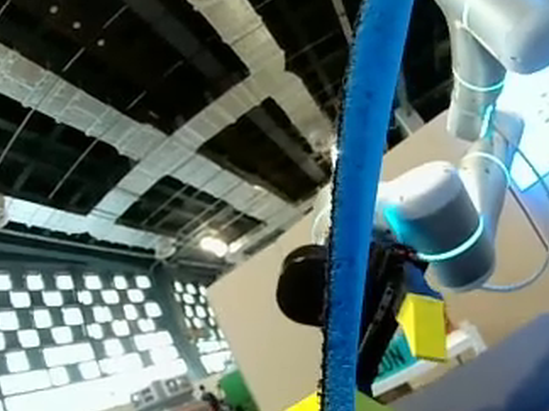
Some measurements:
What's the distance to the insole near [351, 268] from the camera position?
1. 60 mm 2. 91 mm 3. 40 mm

1

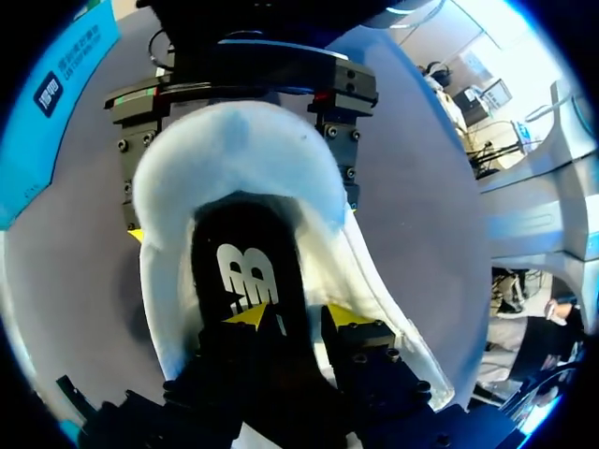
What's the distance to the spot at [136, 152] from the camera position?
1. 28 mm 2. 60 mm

2

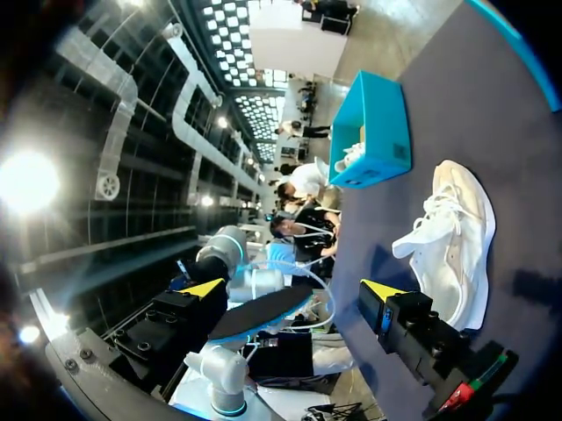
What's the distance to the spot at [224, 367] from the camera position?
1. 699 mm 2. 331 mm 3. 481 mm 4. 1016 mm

2

